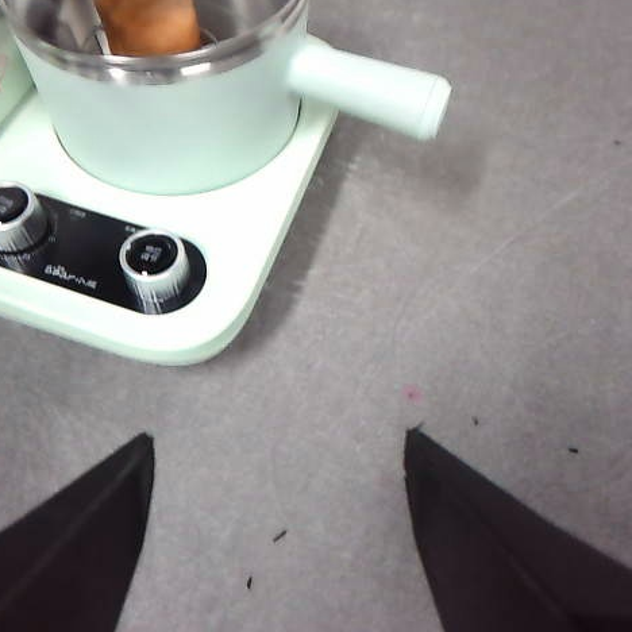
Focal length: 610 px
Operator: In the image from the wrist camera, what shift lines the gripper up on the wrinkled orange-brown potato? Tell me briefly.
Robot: Go 6.5 centimeters left and 9.8 centimeters up.
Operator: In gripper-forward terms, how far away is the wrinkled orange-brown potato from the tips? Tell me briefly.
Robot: About 23.7 centimeters, forward only.
